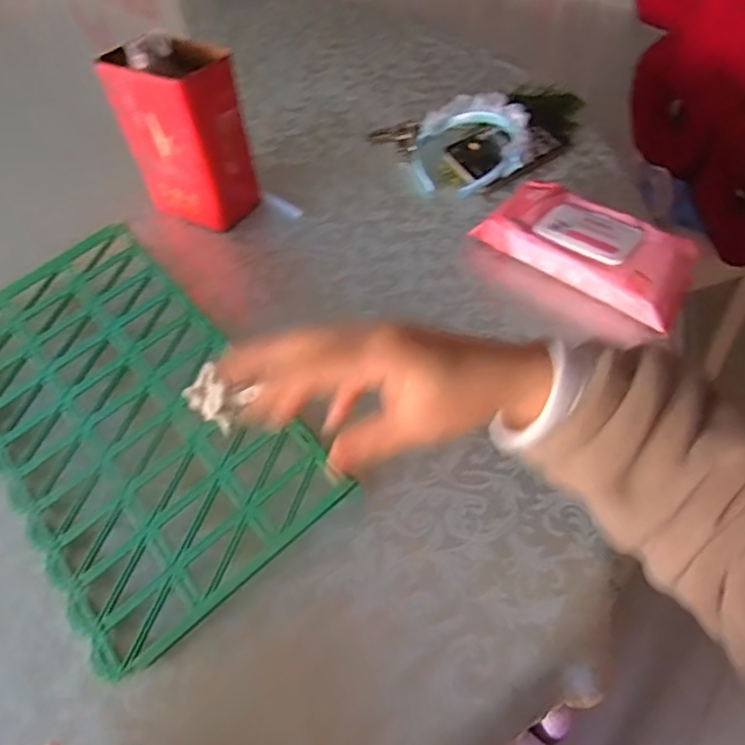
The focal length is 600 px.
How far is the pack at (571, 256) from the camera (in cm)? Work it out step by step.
Edge pixels: (500, 203), (684, 296)
True size ≈ 20.5 cm
Apparent size = √((684 - 500)² + (296 - 203)²) = 206 px
Distance from the camera = focal length × true size / apparent size = 600 × 20.5 / 206 = 59.7 cm
